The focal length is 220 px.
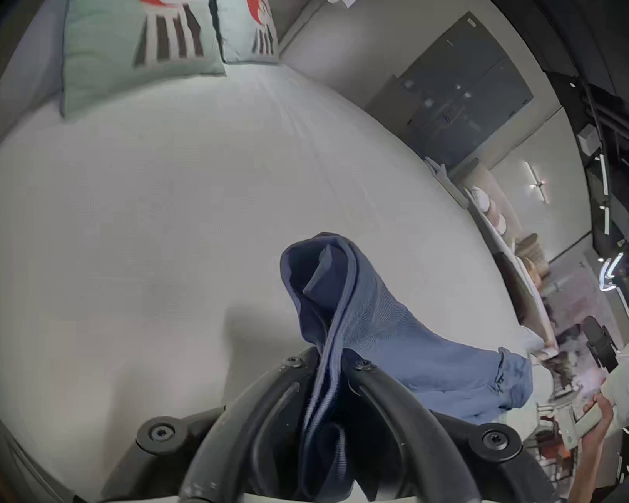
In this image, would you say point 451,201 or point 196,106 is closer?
point 196,106

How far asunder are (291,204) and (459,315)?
0.368 metres

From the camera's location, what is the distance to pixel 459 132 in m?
2.207

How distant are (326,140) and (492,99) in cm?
308.0

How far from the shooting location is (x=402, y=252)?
0.352 metres

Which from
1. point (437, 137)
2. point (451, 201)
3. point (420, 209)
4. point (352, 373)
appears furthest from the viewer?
point (437, 137)

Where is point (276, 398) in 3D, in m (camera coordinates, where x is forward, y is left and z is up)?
(0.066, 0.015, -0.052)

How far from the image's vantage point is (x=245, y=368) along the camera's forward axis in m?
0.145

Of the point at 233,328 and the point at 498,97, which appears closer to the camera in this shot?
the point at 233,328

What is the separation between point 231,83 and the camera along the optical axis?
405 mm

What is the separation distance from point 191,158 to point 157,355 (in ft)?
0.700

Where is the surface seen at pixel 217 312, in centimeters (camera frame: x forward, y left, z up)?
(15.9, 7.7, -4.7)

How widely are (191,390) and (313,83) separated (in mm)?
1161

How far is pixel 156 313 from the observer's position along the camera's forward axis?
133 millimetres

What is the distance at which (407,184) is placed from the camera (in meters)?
0.615

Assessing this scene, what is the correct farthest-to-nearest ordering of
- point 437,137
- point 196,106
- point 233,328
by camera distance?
1. point 437,137
2. point 196,106
3. point 233,328

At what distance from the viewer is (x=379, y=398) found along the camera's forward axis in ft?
0.207

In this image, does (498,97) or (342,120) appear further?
(498,97)

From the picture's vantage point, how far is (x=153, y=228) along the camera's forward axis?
0.162 m

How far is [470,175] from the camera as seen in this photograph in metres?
2.387

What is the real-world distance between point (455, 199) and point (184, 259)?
51.95 inches

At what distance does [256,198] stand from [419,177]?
0.762m

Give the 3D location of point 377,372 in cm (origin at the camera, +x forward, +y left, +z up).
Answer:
(7.8, -2.5, -4.9)
